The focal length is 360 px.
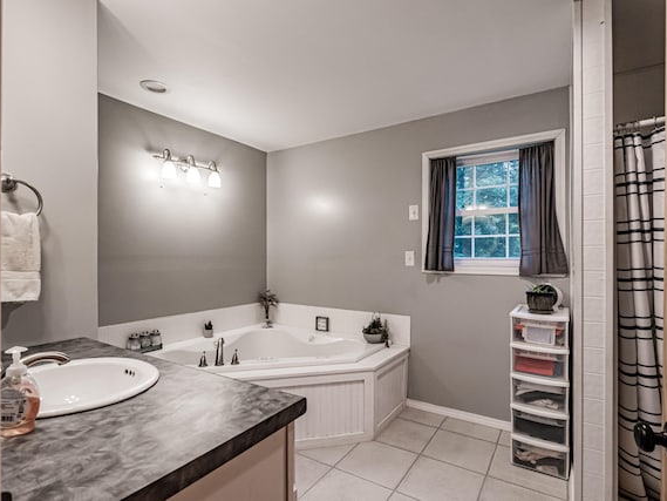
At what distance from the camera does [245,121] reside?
10.4 feet

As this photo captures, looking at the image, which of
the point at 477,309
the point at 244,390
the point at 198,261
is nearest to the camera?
the point at 244,390

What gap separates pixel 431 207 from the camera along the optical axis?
294cm

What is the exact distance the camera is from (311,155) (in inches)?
146

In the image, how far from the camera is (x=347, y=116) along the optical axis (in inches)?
120

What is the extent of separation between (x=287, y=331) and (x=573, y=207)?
108 inches

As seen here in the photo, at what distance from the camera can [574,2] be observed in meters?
1.57

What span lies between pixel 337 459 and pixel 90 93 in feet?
8.09

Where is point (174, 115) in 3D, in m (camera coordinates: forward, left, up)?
(3.08, 1.35, 1.15)

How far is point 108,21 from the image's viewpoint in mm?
1862

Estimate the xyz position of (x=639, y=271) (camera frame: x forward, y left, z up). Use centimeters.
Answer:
(146, -128, -9)

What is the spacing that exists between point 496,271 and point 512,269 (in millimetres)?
115

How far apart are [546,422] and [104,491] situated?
2363mm

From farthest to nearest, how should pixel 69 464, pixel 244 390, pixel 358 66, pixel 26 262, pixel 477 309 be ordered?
pixel 477 309 → pixel 358 66 → pixel 26 262 → pixel 244 390 → pixel 69 464

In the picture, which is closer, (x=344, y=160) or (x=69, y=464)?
(x=69, y=464)

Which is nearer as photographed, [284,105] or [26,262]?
[26,262]

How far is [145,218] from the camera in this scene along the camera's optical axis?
9.64ft

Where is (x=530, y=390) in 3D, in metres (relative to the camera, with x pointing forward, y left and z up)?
(2.20, -1.24, -0.88)

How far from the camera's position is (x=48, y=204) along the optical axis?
5.07 feet

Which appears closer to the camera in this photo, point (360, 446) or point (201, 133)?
point (360, 446)

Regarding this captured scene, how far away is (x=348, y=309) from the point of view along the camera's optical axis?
135 inches

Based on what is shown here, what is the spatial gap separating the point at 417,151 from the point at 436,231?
2.38ft

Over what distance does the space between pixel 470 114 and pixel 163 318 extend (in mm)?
3019
